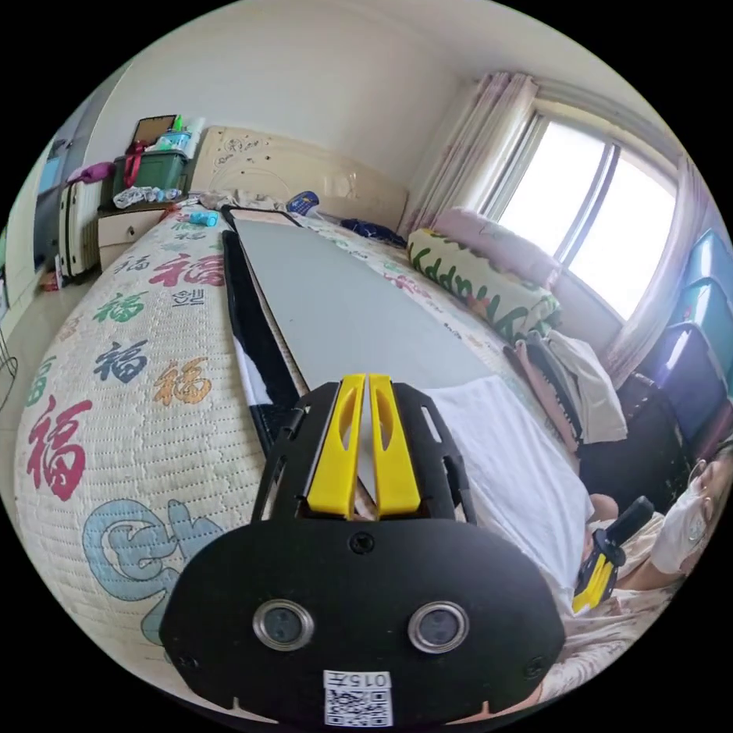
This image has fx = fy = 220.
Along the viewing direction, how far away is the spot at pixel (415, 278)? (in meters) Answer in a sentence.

I'd estimate 2.10 m.

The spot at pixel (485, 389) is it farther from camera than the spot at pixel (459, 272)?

No.

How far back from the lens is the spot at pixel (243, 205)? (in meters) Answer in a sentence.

That's 2.09 m.

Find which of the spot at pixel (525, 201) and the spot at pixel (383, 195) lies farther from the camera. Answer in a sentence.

The spot at pixel (383, 195) is further.

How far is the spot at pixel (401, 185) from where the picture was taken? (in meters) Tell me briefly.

About 3.56 m.

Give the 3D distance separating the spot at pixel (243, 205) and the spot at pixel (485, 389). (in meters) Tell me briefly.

Roughly 3.22 m.

